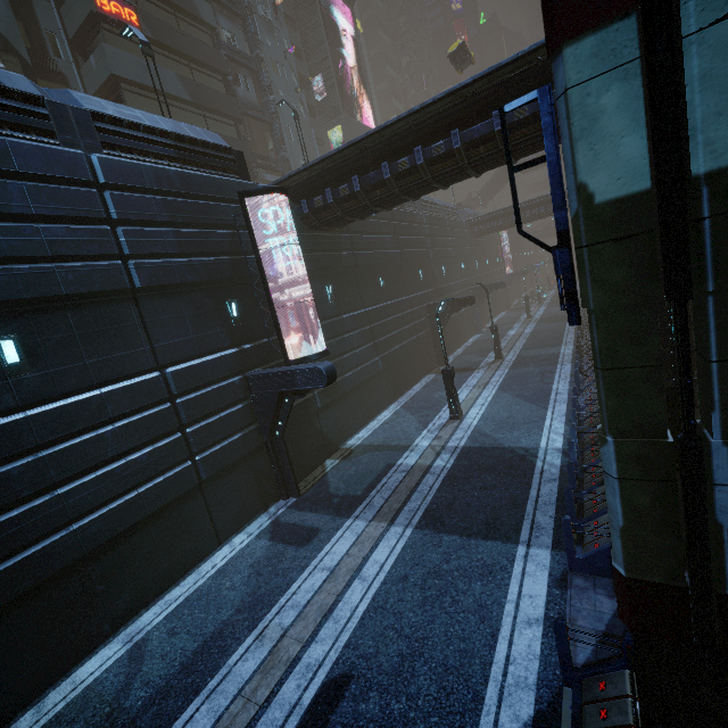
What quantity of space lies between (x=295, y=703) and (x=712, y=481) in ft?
25.1

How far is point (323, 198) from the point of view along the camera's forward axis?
599 inches

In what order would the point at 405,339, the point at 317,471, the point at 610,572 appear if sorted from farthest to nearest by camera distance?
the point at 405,339, the point at 317,471, the point at 610,572

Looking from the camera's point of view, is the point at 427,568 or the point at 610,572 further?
the point at 427,568

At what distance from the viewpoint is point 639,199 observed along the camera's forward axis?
4668 mm

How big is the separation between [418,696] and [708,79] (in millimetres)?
9503

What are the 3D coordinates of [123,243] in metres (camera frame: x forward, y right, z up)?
(10.04, -6.64, 3.31)

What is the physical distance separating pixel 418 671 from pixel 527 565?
332 cm

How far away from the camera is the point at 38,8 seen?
19.5m

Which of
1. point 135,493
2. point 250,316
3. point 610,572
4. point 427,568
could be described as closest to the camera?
point 610,572

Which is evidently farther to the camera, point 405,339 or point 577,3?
point 405,339

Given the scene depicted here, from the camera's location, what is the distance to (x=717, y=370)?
479cm

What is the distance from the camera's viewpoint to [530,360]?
24.3 metres

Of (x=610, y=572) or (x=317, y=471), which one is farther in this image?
(x=317, y=471)

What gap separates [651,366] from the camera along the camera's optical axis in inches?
202

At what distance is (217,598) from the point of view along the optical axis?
31.0ft

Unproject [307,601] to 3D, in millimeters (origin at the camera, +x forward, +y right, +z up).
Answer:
(8719, -1349, -5681)

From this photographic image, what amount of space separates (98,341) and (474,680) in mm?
11077

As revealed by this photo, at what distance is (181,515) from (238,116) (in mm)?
27854

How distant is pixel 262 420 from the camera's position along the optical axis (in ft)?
42.7

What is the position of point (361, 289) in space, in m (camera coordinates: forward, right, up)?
(20.55, -0.16, 4.21)

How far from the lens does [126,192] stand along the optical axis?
10273 mm

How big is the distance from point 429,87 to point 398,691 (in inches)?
3934
